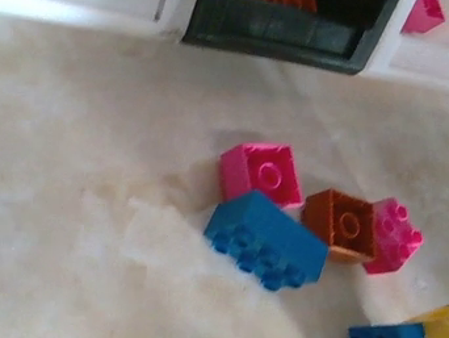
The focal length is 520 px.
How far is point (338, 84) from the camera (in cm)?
33.4
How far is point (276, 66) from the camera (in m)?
0.312
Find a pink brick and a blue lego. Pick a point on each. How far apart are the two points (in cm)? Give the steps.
Pink brick: pixel (263, 167), depth ~ 25.3 cm
Blue lego: pixel (271, 246), depth ~ 22.7 cm
Offset across the image ~ 3.4 cm
Depth offset = 25.3 - 22.7 = 2.6 cm
Distance = sqrt(offset across the image**2 + depth offset**2) = sqrt(3.4**2 + 2.6**2) = 4.3 cm
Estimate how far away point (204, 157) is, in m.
0.266
